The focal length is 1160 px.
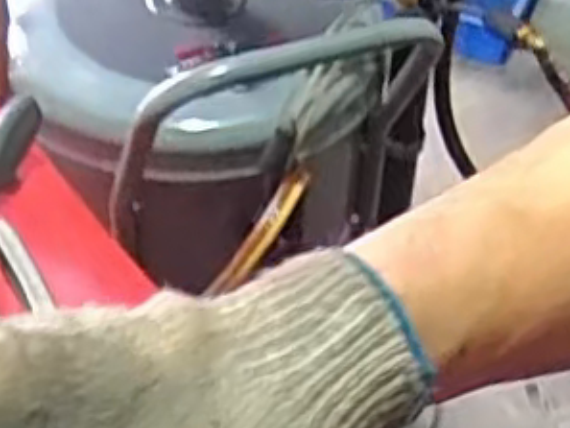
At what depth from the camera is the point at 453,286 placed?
12.03 inches

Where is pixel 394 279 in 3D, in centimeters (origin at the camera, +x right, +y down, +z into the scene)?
(2.9, 1.7, 30.3)

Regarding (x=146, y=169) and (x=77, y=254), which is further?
(x=146, y=169)

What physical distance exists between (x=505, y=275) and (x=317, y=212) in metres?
0.853

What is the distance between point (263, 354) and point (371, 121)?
0.819m

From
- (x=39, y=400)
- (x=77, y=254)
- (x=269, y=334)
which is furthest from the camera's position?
(x=77, y=254)

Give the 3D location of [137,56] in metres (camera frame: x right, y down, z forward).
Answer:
(-0.136, -0.145, 1.086)

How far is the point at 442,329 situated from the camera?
30.3 centimetres

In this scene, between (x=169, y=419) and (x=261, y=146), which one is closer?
(x=169, y=419)

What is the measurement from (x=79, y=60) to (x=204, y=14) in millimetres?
133

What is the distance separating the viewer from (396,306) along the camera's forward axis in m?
0.297

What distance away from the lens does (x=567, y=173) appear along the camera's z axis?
33.7cm

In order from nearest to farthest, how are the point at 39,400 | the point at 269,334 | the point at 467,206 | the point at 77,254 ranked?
the point at 39,400 < the point at 269,334 < the point at 467,206 < the point at 77,254

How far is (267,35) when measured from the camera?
1.048m

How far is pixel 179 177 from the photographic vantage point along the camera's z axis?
101.3 cm

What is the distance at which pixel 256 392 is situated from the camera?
0.901 feet

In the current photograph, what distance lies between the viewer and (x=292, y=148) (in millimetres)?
999

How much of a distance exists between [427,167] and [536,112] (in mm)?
1306

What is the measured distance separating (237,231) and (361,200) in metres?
0.150

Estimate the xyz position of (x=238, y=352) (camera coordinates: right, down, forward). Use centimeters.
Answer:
(-1.1, 3.4, 28.2)

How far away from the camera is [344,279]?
30.3cm

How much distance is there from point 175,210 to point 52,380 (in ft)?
2.584

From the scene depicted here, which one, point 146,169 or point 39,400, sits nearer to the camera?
point 39,400
